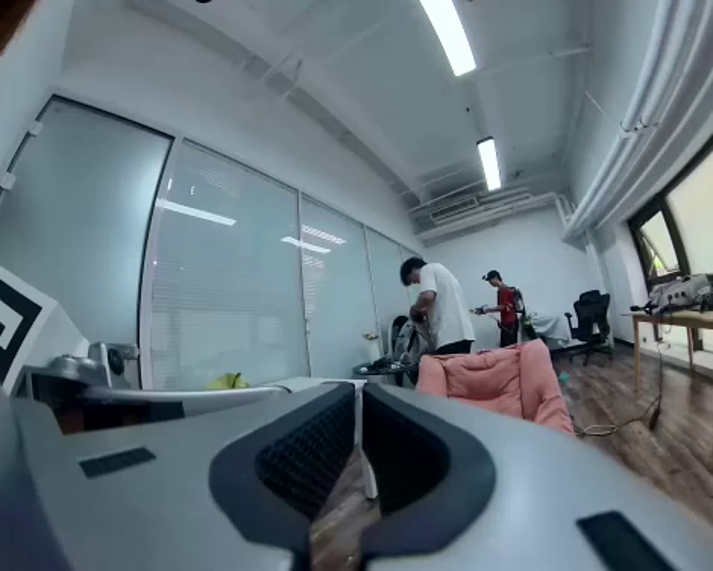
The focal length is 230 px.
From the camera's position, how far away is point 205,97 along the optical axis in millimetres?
1336

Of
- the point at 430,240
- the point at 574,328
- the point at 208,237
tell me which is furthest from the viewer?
the point at 430,240

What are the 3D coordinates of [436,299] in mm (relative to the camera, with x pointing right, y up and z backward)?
(598, -112, -1660)

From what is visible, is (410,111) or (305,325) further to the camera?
(410,111)

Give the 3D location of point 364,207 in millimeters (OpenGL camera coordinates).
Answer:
(110, 1060, -2986)

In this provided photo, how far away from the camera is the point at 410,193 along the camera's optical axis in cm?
396.4

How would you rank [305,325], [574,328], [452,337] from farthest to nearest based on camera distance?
[574,328], [305,325], [452,337]

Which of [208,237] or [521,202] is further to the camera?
[521,202]

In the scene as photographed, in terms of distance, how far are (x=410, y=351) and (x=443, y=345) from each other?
29.7 cm

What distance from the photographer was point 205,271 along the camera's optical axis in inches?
50.11

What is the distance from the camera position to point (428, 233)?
14.265 feet

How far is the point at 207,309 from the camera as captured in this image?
124.2cm

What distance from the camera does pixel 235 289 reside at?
1.413 m

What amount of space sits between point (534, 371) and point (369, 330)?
1773 mm

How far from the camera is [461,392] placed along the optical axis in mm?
985

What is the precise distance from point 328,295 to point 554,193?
13.149ft

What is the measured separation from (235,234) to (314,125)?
192.8 cm

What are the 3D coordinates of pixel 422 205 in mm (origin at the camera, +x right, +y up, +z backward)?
(1178, 1423, -3843)

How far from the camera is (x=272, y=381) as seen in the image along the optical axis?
146.2 cm

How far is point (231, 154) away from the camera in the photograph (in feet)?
4.900

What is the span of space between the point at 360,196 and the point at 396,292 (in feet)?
4.663

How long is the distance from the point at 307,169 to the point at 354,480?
271.9 centimetres
